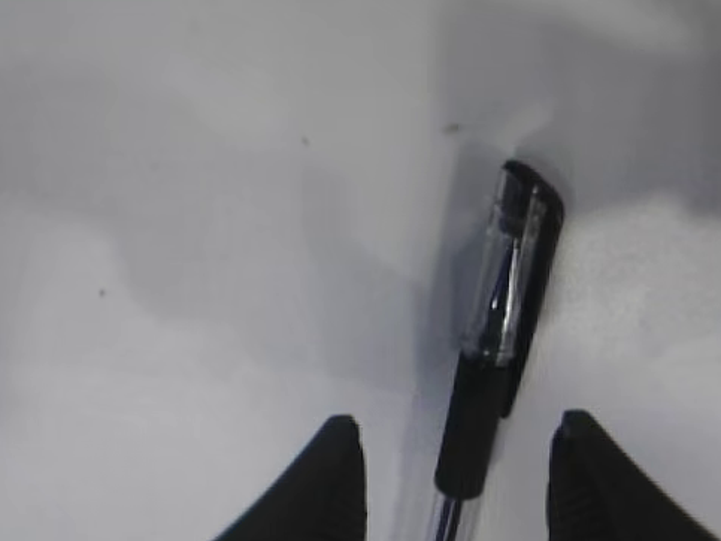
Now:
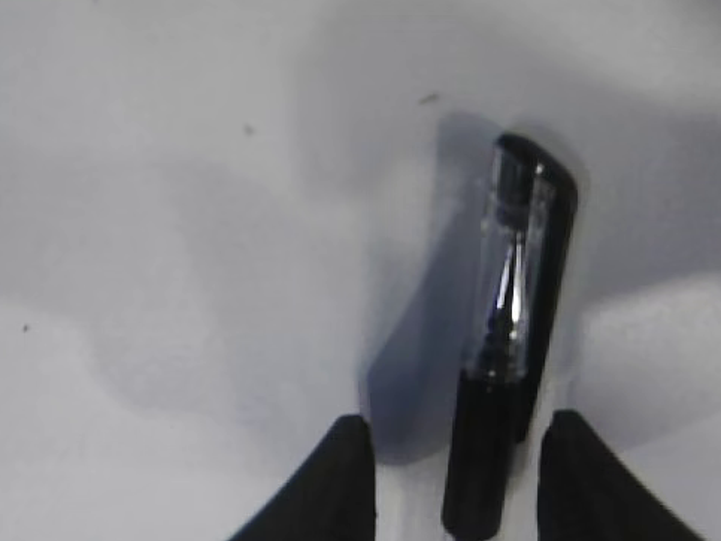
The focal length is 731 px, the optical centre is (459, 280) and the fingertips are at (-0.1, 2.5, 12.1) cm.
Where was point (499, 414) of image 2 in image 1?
[490, 390]
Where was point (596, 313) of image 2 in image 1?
[570, 311]
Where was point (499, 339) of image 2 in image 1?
[494, 325]
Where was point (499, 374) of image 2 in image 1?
[492, 354]
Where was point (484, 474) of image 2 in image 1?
[474, 444]
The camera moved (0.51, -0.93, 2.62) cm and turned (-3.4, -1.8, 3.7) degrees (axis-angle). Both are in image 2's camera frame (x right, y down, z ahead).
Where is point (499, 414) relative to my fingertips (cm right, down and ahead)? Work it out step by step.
Match in image 1: (490, 390)
Lens distortion: small
With the camera's turn undone = (490, 390) rotated by (3.4, 1.8, -3.7) degrees = (518, 343)
Parallax in y = 343 − 414 = -71 px
Pixels from centre = 343 − 280 = 63 px
Depth = (focal length × move down − pixels from centre × move ahead) / parallax = (731 × (-0.93) − 63 × 2.62) / (-71) = (-679.83 − 165.06) / (-71) = -844.89 / (-71) = 11.9 cm
Right of the camera = (x − centre x) × depth / focal length = (499 − 459) × 11.9 / 731 = 0.7 cm
Down from the camera = (y − centre y) × depth / focal length = (414 − 280) × 11.9 / 731 = 2.2 cm
Offset = (right, down, depth) − fingertips = (0.7, 2.2, 11.9) − (-0.1, 2.5, 12.1) = (0.8, -0.3, -0.2) cm
Is that point where the fingertips would close? yes
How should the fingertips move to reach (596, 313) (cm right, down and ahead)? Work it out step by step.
Match in image 1: (570, 311)
Lens distortion: small
With the camera's turn undone = (570, 311) rotated by (3.4, 1.8, -3.7) degrees = (594, 260)
Parallax in y = 260 − 313 = -53 px
Pixels from centre = 260 − 280 = -20 px
Depth = (focal length × move down − pixels from centre × move ahead) / parallax = (731 × (-0.93) − (-20) × 2.62) / (-53) = (-679.83 − (-52.4)) / (-53) = -627.43 / (-53) = 11.8 cm
Right of the camera = (x − centre x) × depth / focal length = (596 − 459) × 11.8 / 731 = 2.2 cm
Down from the camera = (y − centre y) × depth / focal length = (313 − 280) × 11.8 / 731 = 0.5 cm
Offset = (right, down, depth) − fingertips = (2.2, 0.5, 11.8) − (-0.1, 2.5, 12.1) = (2.3, -2.0, -0.3) cm
Is that point where the fingertips would close? no
